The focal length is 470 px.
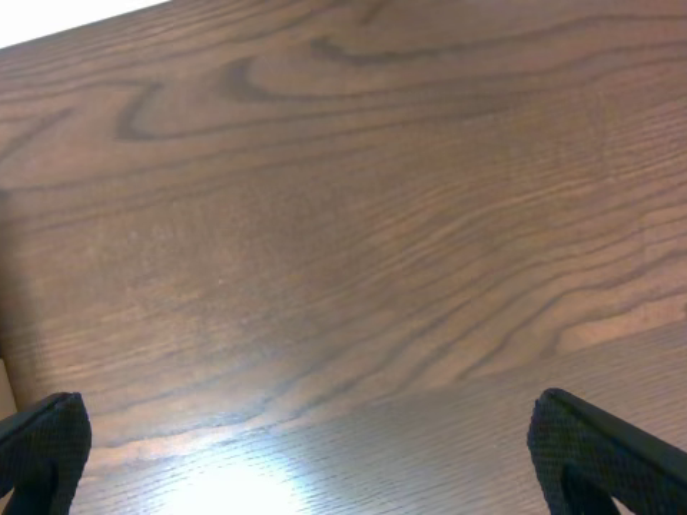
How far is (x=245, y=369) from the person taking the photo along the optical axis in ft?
1.152

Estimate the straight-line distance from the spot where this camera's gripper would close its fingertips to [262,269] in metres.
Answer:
0.268

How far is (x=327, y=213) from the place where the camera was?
36.1 centimetres

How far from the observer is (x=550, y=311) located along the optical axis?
36.5 cm

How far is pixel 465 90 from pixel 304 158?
0.451 feet

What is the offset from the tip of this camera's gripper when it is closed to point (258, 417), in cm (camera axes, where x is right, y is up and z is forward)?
(-5.7, -8.7, 25.5)

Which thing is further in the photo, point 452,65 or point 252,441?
point 452,65

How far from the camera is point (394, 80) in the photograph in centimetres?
36.9

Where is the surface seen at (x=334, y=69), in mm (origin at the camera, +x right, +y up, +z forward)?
(-8, 149, 367)

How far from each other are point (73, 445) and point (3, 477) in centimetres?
2.0

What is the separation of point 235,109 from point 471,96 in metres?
0.186

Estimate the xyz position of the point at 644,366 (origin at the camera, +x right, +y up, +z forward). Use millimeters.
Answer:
(226, -82, 367)

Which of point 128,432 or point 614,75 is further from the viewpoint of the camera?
point 614,75

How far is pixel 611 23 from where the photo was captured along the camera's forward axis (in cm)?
38.0

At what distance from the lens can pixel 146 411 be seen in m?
0.345

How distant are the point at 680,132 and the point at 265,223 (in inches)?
12.96

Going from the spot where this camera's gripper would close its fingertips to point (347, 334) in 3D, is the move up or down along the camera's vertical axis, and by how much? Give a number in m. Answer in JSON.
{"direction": "down", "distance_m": 0.024}

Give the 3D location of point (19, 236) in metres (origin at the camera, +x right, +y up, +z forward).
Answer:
(-0.258, 0.017, 0.348)

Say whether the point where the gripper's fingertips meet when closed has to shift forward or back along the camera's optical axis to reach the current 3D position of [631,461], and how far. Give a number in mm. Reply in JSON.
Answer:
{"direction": "back", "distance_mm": 25}

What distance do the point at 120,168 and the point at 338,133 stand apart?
17.4cm

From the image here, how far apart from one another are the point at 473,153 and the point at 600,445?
31.8cm

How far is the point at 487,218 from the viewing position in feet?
1.203

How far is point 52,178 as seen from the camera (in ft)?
1.152

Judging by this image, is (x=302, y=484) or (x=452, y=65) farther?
(x=452, y=65)

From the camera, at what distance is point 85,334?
346mm
